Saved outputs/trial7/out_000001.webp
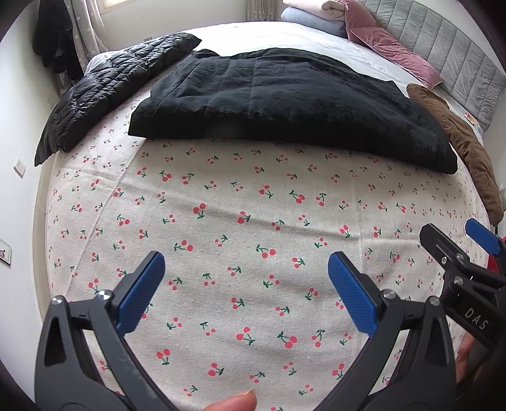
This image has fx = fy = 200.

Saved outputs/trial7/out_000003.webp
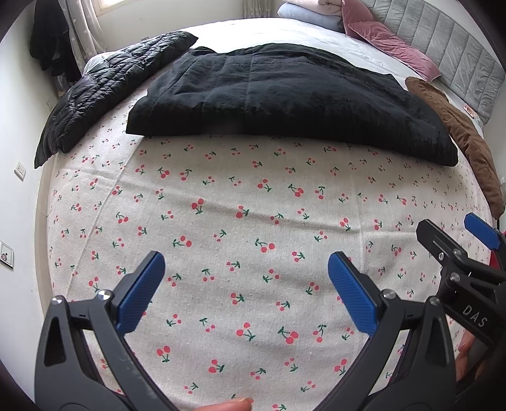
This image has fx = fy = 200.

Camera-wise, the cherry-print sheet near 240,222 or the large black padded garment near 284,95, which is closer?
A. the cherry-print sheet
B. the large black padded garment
A.

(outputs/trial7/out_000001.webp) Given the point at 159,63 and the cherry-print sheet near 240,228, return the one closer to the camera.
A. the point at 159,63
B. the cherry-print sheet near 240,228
B.

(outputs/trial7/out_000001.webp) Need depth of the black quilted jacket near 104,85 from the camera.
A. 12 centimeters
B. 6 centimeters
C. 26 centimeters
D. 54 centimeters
C.

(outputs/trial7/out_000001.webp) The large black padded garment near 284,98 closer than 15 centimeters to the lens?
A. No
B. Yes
A.

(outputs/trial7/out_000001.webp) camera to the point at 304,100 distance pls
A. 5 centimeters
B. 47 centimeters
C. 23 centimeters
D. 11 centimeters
C.

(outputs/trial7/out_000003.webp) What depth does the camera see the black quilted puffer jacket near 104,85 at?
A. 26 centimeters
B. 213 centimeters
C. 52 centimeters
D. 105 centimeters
A.

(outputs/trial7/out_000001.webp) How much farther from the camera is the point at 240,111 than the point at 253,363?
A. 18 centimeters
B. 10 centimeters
B.

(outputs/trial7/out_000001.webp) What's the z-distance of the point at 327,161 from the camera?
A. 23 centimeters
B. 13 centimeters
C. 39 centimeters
A.

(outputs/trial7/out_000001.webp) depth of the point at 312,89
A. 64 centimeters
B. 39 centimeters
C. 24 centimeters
C.

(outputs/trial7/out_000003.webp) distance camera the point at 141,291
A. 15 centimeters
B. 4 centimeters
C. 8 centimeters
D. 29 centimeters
C.

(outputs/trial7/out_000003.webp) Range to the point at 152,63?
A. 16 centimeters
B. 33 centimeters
B.

